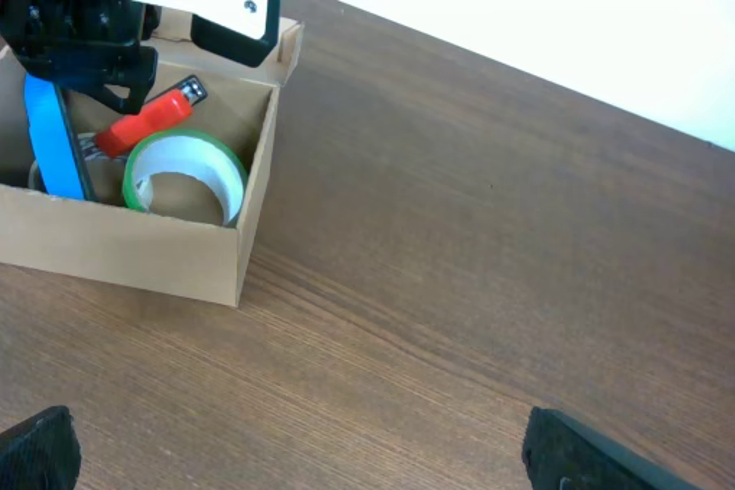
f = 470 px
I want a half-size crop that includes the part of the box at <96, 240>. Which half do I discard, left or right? Right
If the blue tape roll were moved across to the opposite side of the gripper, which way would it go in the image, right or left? Right
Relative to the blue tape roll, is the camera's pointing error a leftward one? No
